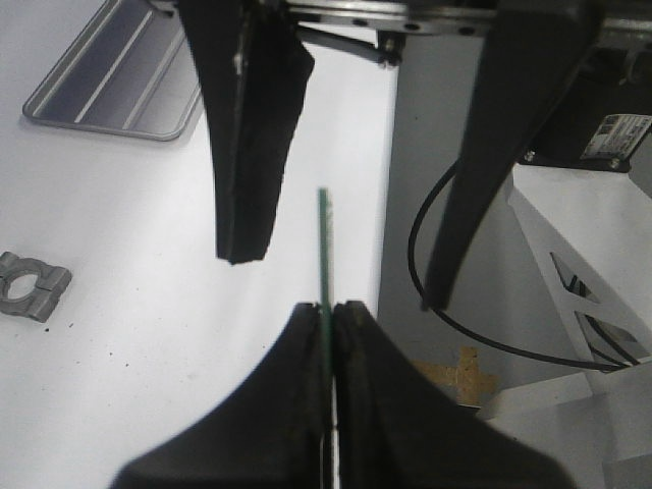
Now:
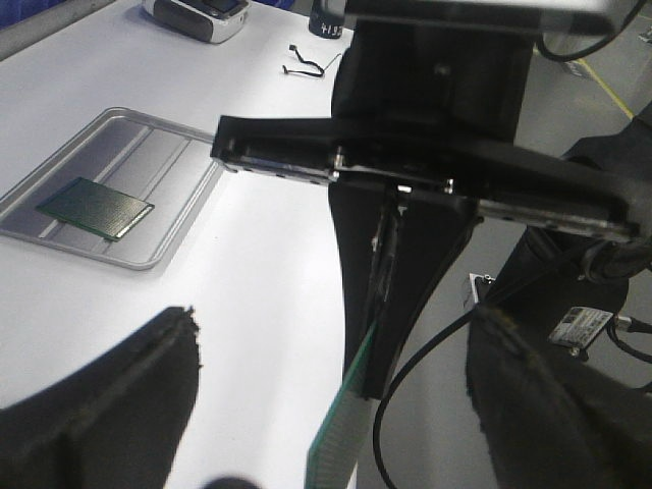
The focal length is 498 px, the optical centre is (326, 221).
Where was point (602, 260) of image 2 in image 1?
[637, 55]
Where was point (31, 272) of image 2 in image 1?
[73, 155]
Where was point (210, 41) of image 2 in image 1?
out of view
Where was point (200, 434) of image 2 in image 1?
[235, 274]
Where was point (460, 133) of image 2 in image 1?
out of view
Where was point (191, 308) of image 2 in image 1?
hidden
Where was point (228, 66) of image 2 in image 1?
out of view
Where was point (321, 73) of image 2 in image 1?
out of view
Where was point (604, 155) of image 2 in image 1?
out of view
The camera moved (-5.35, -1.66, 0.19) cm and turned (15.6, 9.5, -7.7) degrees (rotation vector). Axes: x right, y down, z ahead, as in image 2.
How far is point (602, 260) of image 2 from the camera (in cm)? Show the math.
In image 1: (637, 55)
Lens distortion: small
Corrected for the turn = (637, 55) rotated by (-15.6, -9.5, 7.7) degrees = (531, 236)
Disparity in x = 531 - 602 = -71 px
Pixels from centre = 531 - 326 = 205 px
Depth = (focal length · move right - pixels from centre · move ahead) / disparity = (498 · (-5.35) - 205 · 0.19) / (-71) = (-2664.3 - 38.95) / (-71) = -2703.25 / (-71) = 38.1 cm
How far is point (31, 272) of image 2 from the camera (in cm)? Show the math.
In image 1: (73, 155)
Lens distortion: small
Corrected for the turn = (73, 155) rotated by (-15.6, -9.5, 7.7) degrees = (-35, 249)
Disparity in x = -35 - 31 = -66 px
Pixels from centre = -35 - 326 = -361 px
Depth = (focal length · move right - pixels from centre · move ahead) / disparity = (498 · (-5.35) - (-361) · 0.19) / (-66) = (-2664.3 - (-68.59)) / (-66) = -2595.71 / (-66) = 39.3 cm
